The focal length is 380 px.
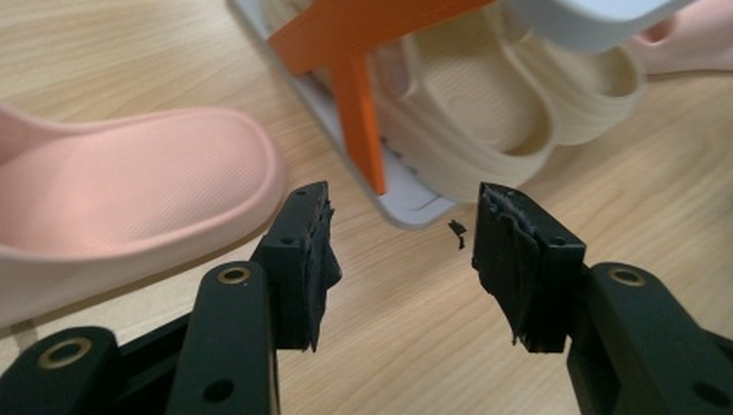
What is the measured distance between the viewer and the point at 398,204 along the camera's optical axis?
0.811 ft

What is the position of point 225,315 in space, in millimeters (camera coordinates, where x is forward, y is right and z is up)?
(62, -23, -18)

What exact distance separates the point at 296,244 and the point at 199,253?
0.520ft

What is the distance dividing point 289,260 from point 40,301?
181 millimetres

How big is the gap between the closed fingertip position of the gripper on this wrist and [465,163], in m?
0.124

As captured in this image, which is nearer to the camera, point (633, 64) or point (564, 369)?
point (564, 369)

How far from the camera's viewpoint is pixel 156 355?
2.61 inches

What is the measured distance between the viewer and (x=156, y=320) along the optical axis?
0.661 feet

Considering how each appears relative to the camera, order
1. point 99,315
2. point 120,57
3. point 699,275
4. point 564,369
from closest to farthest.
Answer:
point 99,315, point 564,369, point 120,57, point 699,275

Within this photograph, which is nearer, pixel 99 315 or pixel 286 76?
pixel 99 315

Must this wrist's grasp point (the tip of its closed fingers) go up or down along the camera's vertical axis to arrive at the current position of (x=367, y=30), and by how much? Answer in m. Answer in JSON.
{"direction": "up", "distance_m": 0.083}

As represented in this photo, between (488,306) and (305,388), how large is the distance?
0.124 m

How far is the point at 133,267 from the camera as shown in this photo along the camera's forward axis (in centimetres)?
19.3

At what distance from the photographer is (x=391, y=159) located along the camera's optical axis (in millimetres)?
261

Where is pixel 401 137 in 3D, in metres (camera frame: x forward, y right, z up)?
(0.241, 0.023, 0.045)

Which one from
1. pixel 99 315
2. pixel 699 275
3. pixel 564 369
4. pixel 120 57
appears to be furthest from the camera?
pixel 699 275

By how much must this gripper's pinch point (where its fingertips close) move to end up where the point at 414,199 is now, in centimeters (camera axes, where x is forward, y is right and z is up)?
(14.0, 2.2, 0.7)

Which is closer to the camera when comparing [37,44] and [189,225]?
[189,225]

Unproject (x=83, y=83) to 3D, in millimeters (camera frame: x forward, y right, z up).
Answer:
(247, -188, 82)

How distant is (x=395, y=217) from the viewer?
0.244 metres

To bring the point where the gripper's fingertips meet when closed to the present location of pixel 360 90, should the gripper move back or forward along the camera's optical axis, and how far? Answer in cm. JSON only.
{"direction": "forward", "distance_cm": 9.0}

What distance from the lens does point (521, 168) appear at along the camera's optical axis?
8.76 inches

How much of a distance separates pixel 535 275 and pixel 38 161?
9.41 inches

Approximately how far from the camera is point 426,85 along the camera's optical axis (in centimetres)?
21.4

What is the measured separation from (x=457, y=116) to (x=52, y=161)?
231 mm

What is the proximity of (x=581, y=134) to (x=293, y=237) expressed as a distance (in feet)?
0.867

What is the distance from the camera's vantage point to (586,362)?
0.071m
